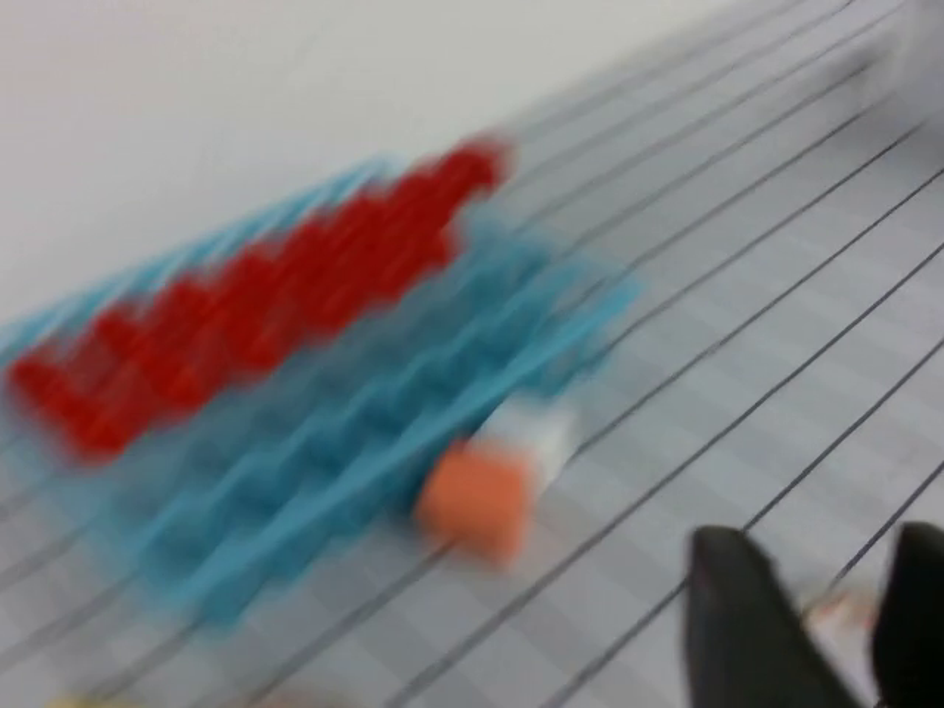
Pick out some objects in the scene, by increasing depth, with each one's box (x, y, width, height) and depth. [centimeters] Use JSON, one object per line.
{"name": "red plastic block", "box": [7, 140, 502, 322], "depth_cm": 33.2}
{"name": "light blue plastic tray", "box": [0, 162, 636, 463], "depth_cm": 35.7}
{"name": "orange block", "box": [414, 441, 120, 125], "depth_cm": 36.9}
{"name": "white block", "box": [473, 395, 105, 98], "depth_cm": 41.1}

